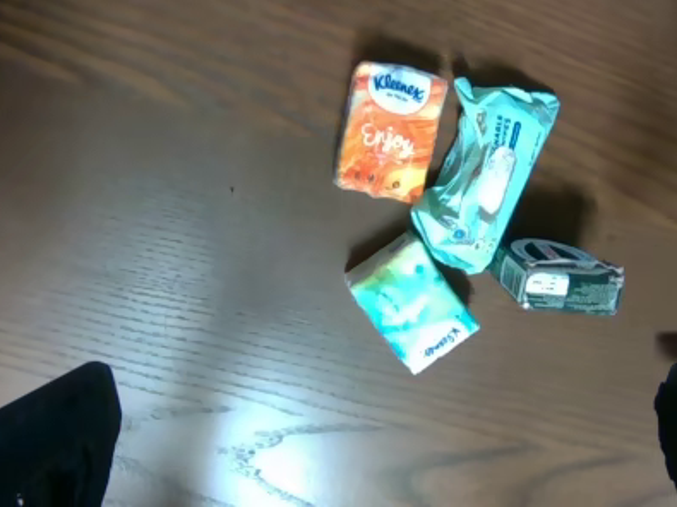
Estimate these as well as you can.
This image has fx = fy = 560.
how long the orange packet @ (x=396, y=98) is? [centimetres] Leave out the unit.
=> 7.5
